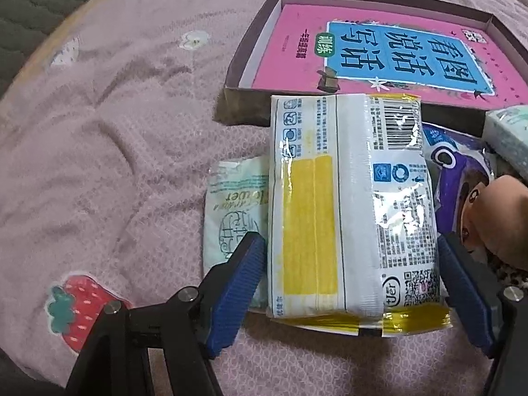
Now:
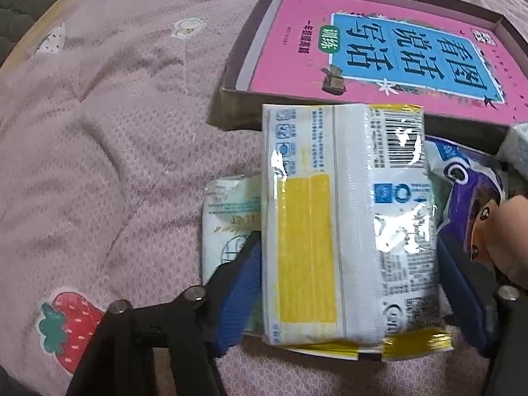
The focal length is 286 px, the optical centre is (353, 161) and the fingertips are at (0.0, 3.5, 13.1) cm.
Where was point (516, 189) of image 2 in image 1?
[502, 170]
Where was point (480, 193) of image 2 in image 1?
[469, 175]
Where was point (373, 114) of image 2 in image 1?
[372, 101]
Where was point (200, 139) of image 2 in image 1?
[206, 133]
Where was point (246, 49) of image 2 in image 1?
[247, 55]
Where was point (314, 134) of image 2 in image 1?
[318, 120]
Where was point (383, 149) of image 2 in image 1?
[382, 133]
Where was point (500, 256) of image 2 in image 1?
[490, 236]
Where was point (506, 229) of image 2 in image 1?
[496, 210]
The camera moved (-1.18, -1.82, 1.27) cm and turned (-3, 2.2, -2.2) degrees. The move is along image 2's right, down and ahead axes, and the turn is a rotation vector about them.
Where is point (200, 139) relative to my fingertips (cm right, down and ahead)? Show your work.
Match in image 1: (206, 133)
Lens distortion: large, but it has little effect on this depth
With the camera's turn undone = (206, 133) rotated by (3, -2.2, 2.2) degrees = (192, 111)
Disparity in y = 111 - 139 = -28 px
Pixels from centre = 111 - 161 = -50 px
Depth = (focal length * move down - pixels from centre * move ahead) / disparity = (286 * (-1.82) - (-50) * 1.27) / (-28) = (-520.52 - (-63.5)) / (-28) = -457.02 / (-28) = 16.3 cm
Right of the camera ~ -9.7 cm
Down from the camera ~ -1.4 cm
Offset = (right, down, depth) - fingertips = (-9.7, -1.4, 16.3) - (0.0, 3.5, 13.1) = (-9.7, -4.9, 3.2) cm
Between the fingers? no
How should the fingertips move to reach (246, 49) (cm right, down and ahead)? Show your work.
Match in image 1: (247, 55)
Lens distortion: large, but it has little effect on this depth
With the camera's turn undone = (247, 55) rotated by (3, -2.2, 2.2) degrees = (236, 31)
Disparity in y = 31 - 49 = -18 px
Pixels from centre = 31 - 161 = -130 px
Depth = (focal length * move down - pixels from centre * move ahead) / disparity = (286 * (-1.82) - (-130) * 1.27) / (-18) = (-520.52 - (-165.1)) / (-18) = -355.42 / (-18) = 19.7 cm
Right of the camera ~ -8.3 cm
Down from the camera ~ -8.6 cm
Offset = (right, down, depth) - fingertips = (-8.3, -8.6, 19.7) - (0.0, 3.5, 13.1) = (-8.3, -12.1, 6.6) cm
Between the fingers? no
